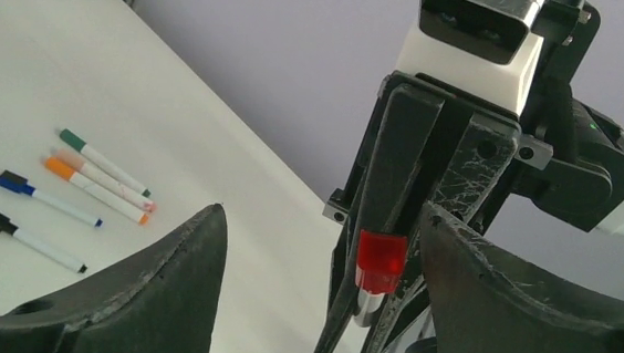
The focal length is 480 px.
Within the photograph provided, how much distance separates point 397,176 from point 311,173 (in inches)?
24.80

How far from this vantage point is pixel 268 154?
30.48 inches

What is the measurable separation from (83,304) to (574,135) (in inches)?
10.60

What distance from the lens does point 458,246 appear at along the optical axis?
0.10 meters

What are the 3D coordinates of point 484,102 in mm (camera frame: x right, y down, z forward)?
(74, -32, 201)

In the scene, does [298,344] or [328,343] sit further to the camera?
[298,344]

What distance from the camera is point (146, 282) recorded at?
88 millimetres

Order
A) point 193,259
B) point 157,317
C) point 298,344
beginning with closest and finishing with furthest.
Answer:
point 157,317, point 193,259, point 298,344

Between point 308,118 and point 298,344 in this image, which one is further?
point 308,118

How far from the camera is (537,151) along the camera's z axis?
201 millimetres

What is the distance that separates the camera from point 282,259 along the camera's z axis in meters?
0.63

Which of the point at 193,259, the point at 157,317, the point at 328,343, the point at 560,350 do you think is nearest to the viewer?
the point at 560,350

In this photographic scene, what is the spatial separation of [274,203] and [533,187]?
467 mm

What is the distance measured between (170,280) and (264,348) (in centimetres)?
46.3

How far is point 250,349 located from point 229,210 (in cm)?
18.9

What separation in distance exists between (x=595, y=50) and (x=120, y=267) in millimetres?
671

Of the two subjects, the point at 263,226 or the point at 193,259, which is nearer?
the point at 193,259

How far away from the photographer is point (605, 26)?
1.915 ft

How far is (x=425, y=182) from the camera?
20.2cm

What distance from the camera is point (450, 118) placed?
19.8 centimetres

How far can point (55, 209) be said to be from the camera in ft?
1.61

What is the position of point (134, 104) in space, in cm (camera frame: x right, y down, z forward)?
(-24.7, -10.1, 66.6)

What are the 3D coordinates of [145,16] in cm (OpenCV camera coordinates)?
(-30.8, -29.8, 87.7)
